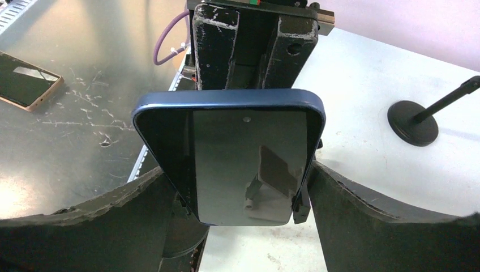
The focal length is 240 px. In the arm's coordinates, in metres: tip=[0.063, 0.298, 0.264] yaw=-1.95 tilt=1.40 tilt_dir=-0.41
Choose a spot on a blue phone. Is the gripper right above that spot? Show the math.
Blue phone: pixel (232, 139)
Where the gripper would land: (212, 230)
Error right in the image: about -0.012 m, after correcting for the viewing angle (in raw pixels, the point is right of the landing spot)
Error up in the image: about -0.010 m, after correcting for the viewing angle (in raw pixels, the point is above the landing spot)
Image right, in the arm's axes = (cos(yaw), sin(yaw)) = (cos(-1.95), sin(-1.95)) = (-0.370, -0.929)
Image up, in the arm's axes = (-sin(yaw), cos(yaw)) = (0.929, -0.370)
Move = error right * image right + error up * image up = -0.012 * (-0.370, -0.929) + (-0.010) * (0.929, -0.370) = (-0.005, 0.015) m
Goal = tip + move = (0.063, 0.298) + (-0.005, 0.015) = (0.058, 0.313) m
Length of the move = sqrt((-0.005)^2 + 0.015^2) = 0.016 m
Lined up (within 0.02 m)? 0.016 < 0.02, so yes
